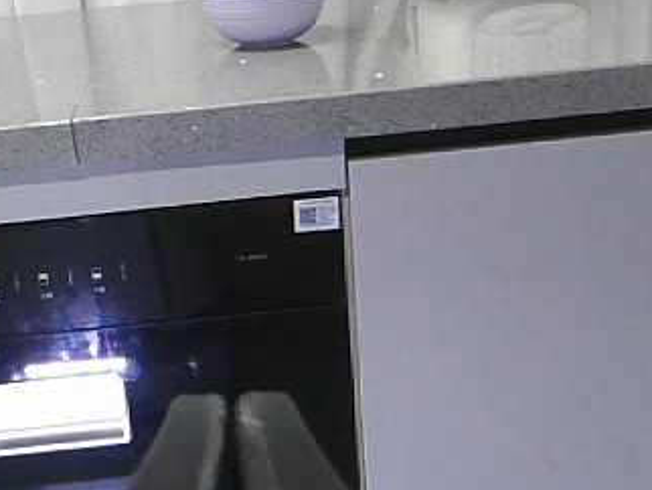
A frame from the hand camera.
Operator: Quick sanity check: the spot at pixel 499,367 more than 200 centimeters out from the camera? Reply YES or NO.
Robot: NO
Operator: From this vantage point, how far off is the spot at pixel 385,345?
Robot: 95.2 centimeters from the camera.
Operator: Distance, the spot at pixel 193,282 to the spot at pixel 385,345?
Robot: approx 18.8 centimeters
